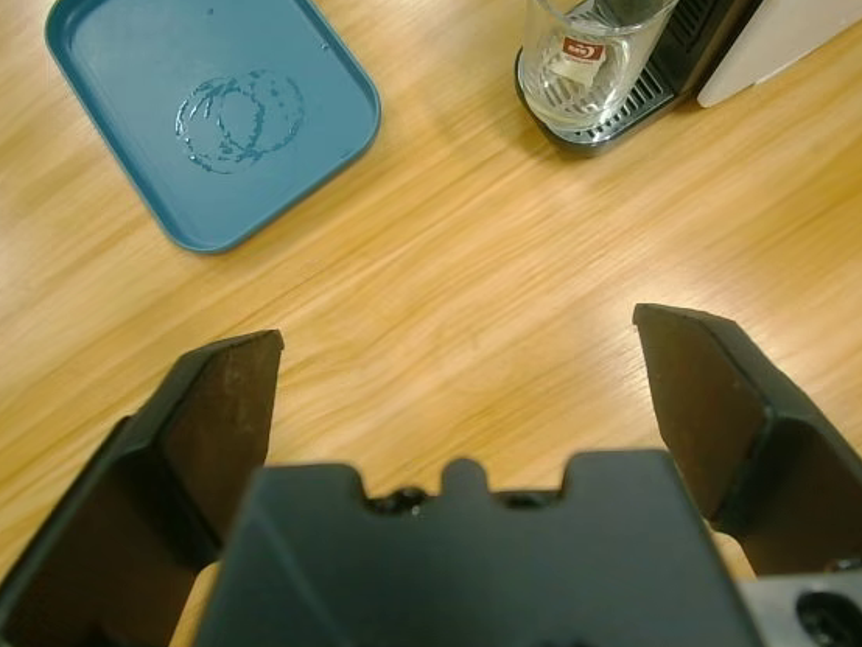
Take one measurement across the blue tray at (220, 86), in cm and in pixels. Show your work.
Physical span ~ 17.0 cm
Edge pixels: (110, 146), (310, 3)
Span in pixels = sqrt((310 - 110)**2 + (146 - 3)**2) = 246 px
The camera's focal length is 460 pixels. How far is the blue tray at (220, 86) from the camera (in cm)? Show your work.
Depth = focal length * physical span / span in pixels = 460 * 17.0 / 246 = 31.8 cm
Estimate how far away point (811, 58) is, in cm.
29.8
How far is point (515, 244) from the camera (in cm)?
30.3
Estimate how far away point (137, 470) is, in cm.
7.1
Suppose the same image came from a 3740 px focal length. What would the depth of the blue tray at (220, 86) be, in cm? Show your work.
Depth = focal length * physical span / span in pixels = 3740 * 17.0 / 246 = 258.5 cm
